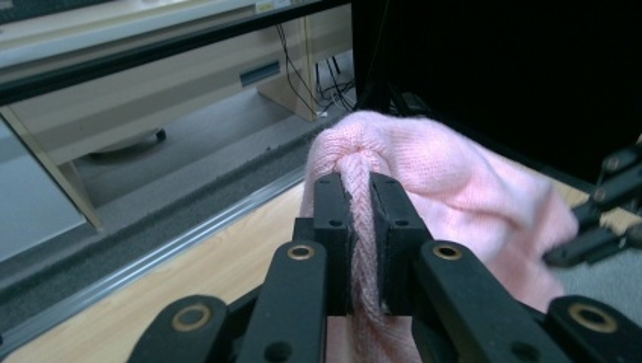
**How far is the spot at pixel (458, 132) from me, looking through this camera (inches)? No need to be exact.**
Around 62 inches.

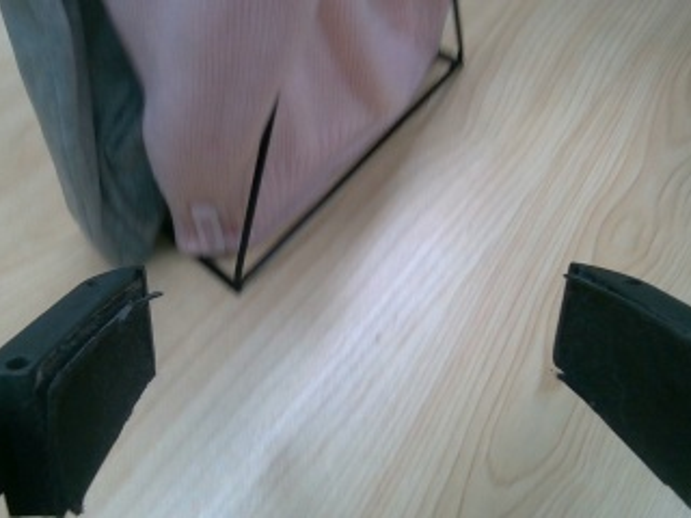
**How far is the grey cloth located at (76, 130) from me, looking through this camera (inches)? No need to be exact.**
Around 6 inches.

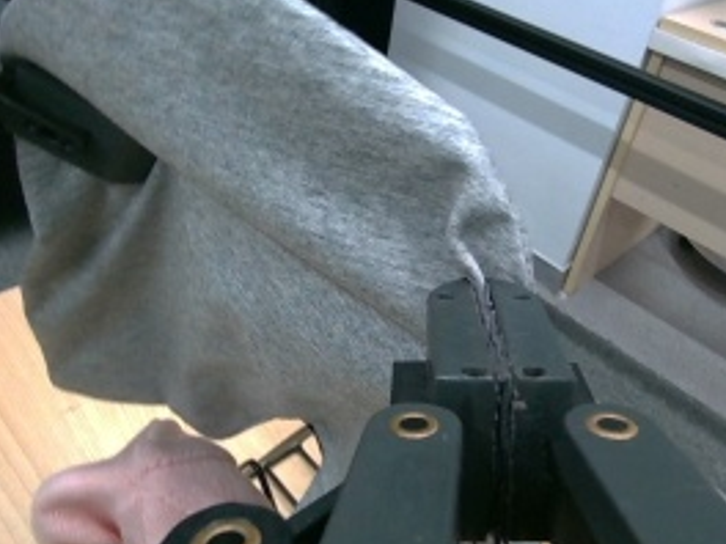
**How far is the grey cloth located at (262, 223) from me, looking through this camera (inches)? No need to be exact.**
Around 6 inches.

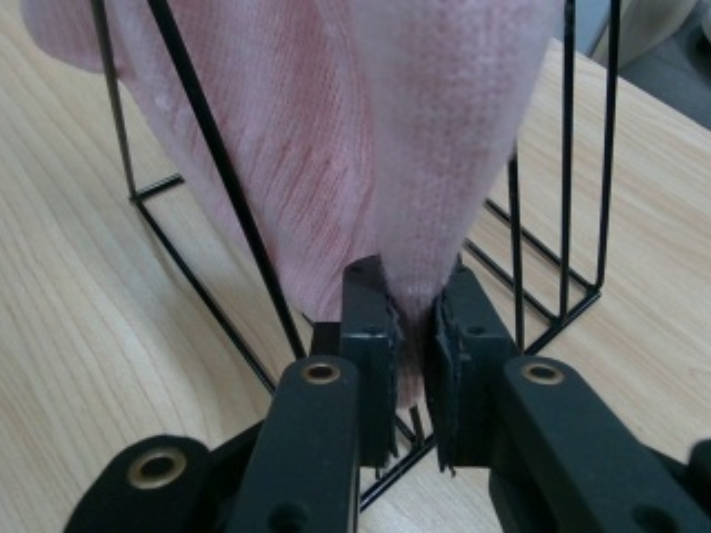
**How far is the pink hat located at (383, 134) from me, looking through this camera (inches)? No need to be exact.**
Around 3 inches.

